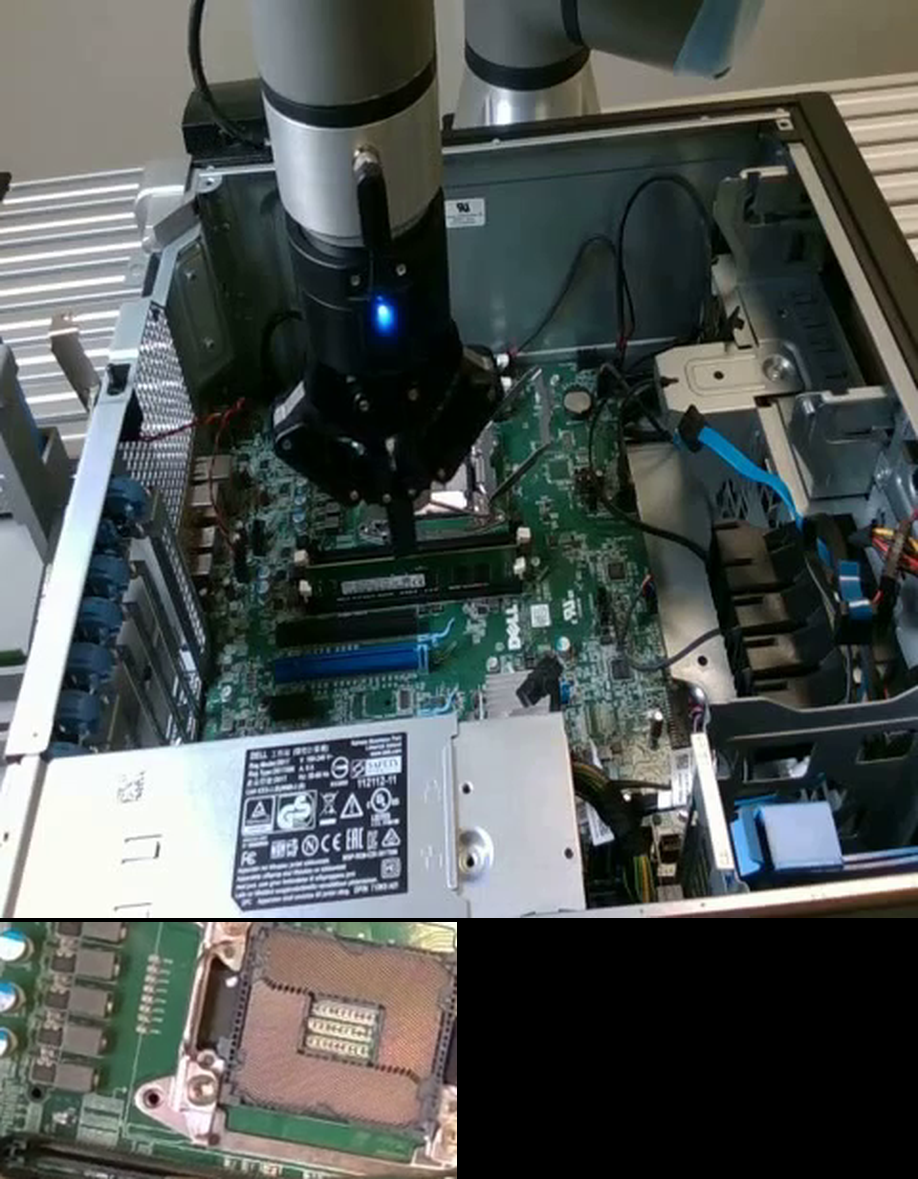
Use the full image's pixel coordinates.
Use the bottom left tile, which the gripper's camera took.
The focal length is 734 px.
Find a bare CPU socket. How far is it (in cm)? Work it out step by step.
Pixel: (335, 1031)
Edges: (240, 1010), (446, 1045)
Size in pixels = √((446 - 240)² + (1045 - 1010)²) = 209 px
Physical size ≈ 5.7 cm
Depth = focal length · physical size / size in pixels = 734 · 5.7 / 209 = 20.0 cm
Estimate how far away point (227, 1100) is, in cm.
20.0
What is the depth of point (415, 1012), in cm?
20.0
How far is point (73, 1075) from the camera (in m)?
0.197
